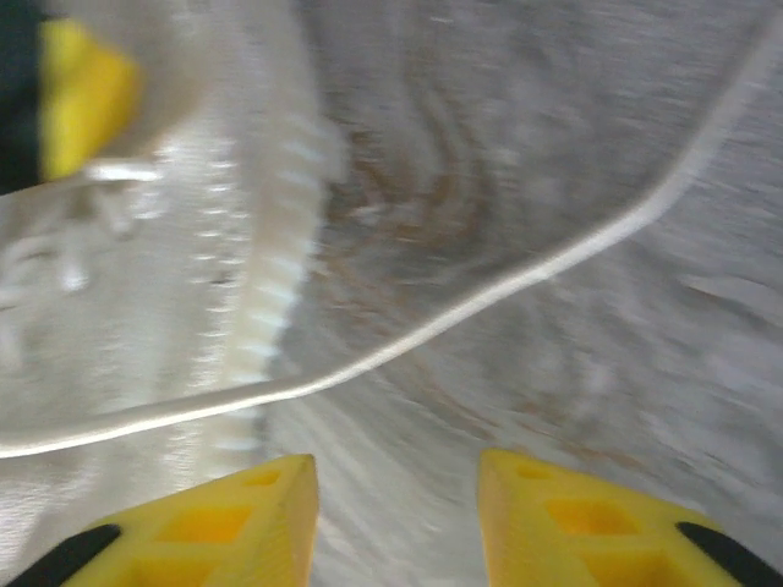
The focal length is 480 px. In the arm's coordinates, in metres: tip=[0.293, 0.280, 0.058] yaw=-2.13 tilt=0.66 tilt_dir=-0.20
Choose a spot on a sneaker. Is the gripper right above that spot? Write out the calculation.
Sneaker: pixel (153, 292)
Where the gripper would land: (436, 445)
Error right in the picture ~ -0.065 m
Error up in the picture ~ 0.041 m
Picture right, in the arm's axes = (cos(yaw), sin(yaw)) = (cos(-2.13), sin(-2.13)) = (-0.531, -0.848)
Picture up, in the arm's axes = (-sin(yaw), cos(yaw)) = (0.848, -0.531)
Move = error right * picture right + error up * picture up = -0.065 * (-0.531, -0.848) + 0.041 * (0.848, -0.531) = (0.069, 0.033) m
New position = tip + move = (0.293, 0.280) + (0.069, 0.033) = (0.362, 0.313) m
Distance to move = sqrt(0.069**2 + 0.033**2) = 0.076 m
Lined up (within 0.02 m)? 0.076 >= 0.02, so no
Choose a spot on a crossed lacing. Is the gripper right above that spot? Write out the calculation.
Crossed lacing: pixel (53, 237)
Where the gripper would land: (436, 445)
Error right in the picture ~ -0.079 m
Error up in the picture ~ 0.052 m
Picture right, in the arm's axes = (cos(yaw), sin(yaw)) = (cos(-2.13), sin(-2.13)) = (-0.531, -0.848)
Picture up, in the arm's axes = (-sin(yaw), cos(yaw)) = (0.848, -0.531)
Move = error right * picture right + error up * picture up = -0.079 * (-0.531, -0.848) + 0.052 * (0.848, -0.531) = (0.086, 0.039) m
New position = tip + move = (0.293, 0.280) + (0.086, 0.039) = (0.379, 0.319) m
Distance to move = sqrt(0.086**2 + 0.039**2) = 0.094 m
Lined up (within 0.02 m)? 0.094 >= 0.02, so no
